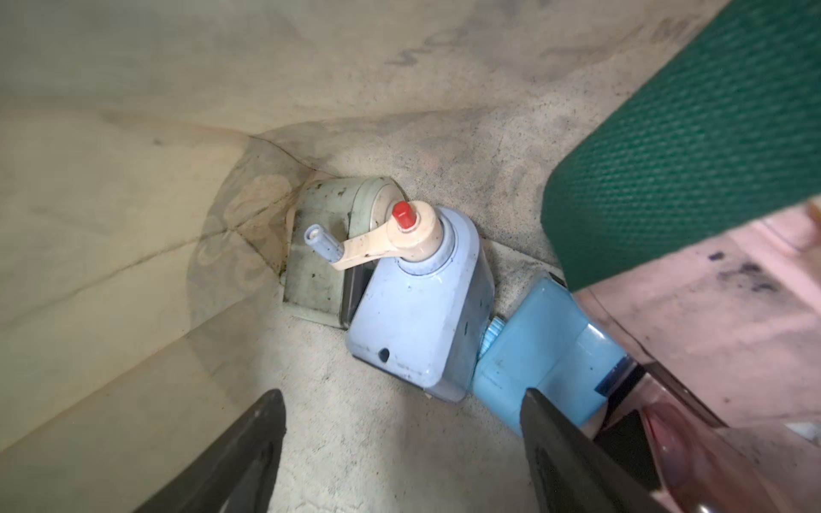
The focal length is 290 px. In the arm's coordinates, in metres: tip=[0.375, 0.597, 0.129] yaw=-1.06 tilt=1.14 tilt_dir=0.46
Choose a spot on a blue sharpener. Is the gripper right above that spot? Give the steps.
Blue sharpener: pixel (417, 311)
Where the gripper would land: (389, 448)
Gap right in the picture: about 0.005 m
Gap up in the picture: about 0.040 m
Picture right, in the arm's axes = (cos(yaw), sin(yaw)) = (cos(-1.06), sin(-1.06)) = (0.489, -0.872)
Picture up, in the arm's axes = (-sin(yaw), cos(yaw)) = (0.872, 0.489)
Move = gap right * picture right + gap up * picture up = 0.005 * (0.489, -0.872) + 0.040 * (0.872, 0.489) = (0.037, 0.015) m
New position = tip + move = (0.375, 0.597) + (0.037, 0.015) = (0.412, 0.612) m
Distance to move = sqrt(0.037^2 + 0.015^2) = 0.040 m
Lined up (within 0.02 m)? 0.040 >= 0.02, so no
